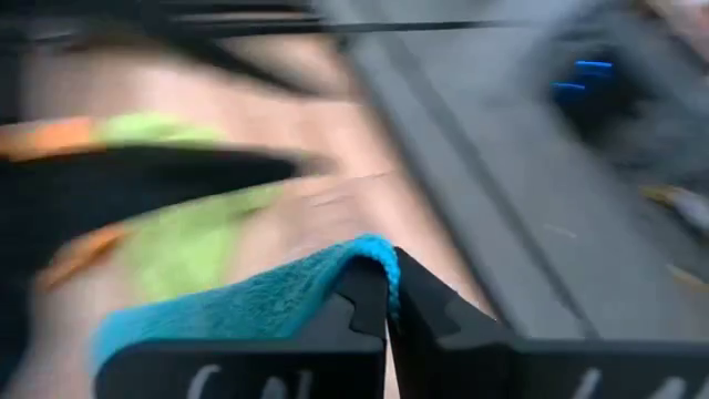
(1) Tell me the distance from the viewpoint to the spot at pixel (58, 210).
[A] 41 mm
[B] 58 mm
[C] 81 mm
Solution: [C]
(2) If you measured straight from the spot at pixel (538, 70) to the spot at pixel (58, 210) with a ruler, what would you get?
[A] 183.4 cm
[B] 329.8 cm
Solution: [B]
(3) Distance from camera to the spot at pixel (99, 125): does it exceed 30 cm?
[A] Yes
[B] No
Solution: [A]
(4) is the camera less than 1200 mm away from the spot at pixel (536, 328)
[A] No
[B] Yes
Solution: [A]
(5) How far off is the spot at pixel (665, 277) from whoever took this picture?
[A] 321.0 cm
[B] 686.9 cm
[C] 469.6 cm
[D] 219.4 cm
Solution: [D]
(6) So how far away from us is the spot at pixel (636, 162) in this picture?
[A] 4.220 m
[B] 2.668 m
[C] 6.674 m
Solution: [B]
